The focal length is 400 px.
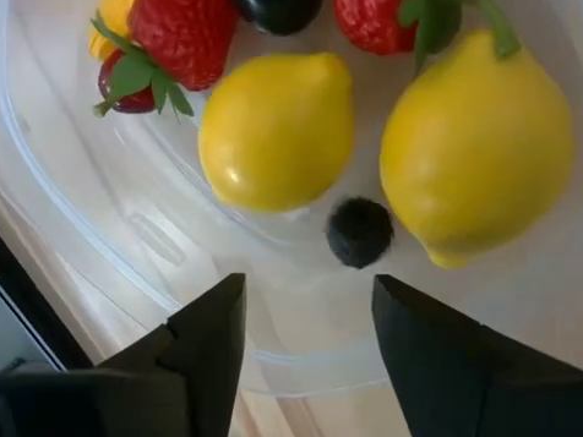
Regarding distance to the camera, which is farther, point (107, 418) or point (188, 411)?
point (188, 411)

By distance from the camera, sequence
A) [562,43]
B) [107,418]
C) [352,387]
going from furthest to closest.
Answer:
[352,387] > [562,43] > [107,418]

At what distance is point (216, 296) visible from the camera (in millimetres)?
88

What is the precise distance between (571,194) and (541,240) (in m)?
0.02

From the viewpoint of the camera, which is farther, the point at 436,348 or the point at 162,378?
the point at 436,348

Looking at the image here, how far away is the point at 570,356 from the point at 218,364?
7.27 inches

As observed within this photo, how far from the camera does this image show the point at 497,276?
0.18m

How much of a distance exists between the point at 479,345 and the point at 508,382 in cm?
1.2

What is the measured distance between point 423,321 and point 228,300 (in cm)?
4.0

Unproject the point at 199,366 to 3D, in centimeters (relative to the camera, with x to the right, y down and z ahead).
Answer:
(-1.5, 2.3, 6.2)

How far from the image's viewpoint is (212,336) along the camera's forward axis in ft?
0.23

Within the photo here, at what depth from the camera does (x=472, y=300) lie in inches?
7.44

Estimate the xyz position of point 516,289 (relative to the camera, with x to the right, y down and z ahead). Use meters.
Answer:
(0.100, 0.032, 0.179)

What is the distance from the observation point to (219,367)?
75 millimetres

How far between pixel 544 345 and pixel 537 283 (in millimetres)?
37

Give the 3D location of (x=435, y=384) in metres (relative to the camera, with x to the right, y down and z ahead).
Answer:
(0.027, 0.031, 0.074)

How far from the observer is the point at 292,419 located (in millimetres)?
287

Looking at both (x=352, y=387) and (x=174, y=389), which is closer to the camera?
(x=174, y=389)

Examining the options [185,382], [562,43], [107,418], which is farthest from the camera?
[562,43]

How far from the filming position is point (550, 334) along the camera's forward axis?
0.18 m

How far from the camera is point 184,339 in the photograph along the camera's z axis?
6.7 centimetres

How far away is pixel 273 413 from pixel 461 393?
0.838 ft

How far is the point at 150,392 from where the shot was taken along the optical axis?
1.76 inches
